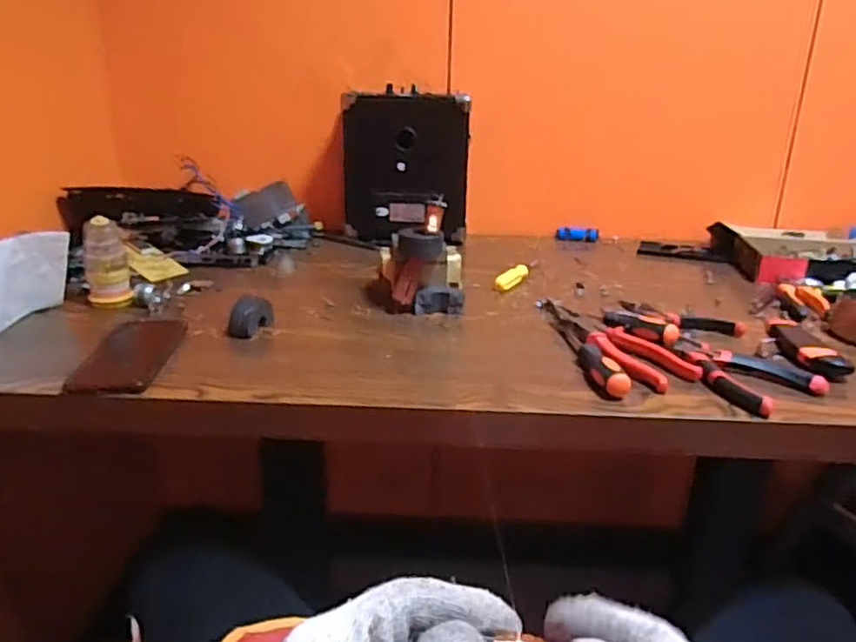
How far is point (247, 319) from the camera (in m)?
0.737
